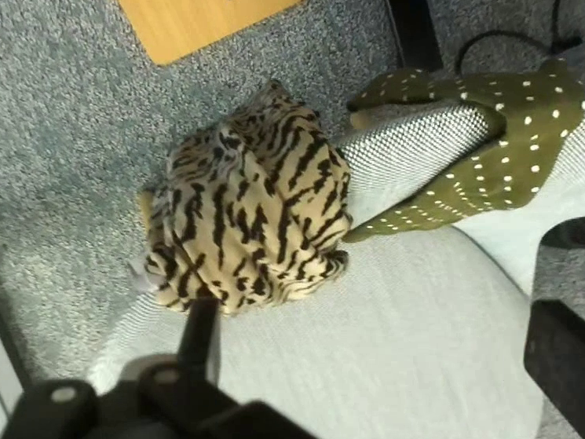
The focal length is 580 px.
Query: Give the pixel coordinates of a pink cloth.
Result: I'd need a view that shows the pink cloth, and this one doesn't.
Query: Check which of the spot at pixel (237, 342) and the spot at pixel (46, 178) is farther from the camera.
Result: When the spot at pixel (237, 342) and the spot at pixel (46, 178) are compared by camera distance, the farther is the spot at pixel (46, 178).
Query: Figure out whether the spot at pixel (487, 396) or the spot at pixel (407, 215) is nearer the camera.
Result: Of the spot at pixel (407, 215) and the spot at pixel (487, 396), the shallower in depth is the spot at pixel (407, 215).
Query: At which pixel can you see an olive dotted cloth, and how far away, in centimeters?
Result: (517, 148), 30.2 centimeters
